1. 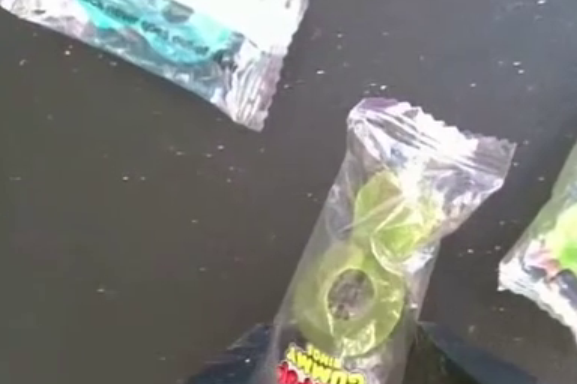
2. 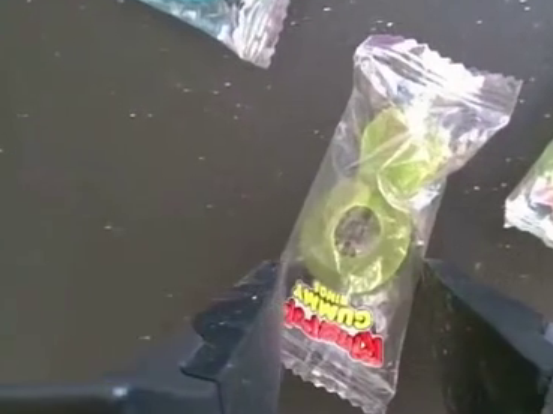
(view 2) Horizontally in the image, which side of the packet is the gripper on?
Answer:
left
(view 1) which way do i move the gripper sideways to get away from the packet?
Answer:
left
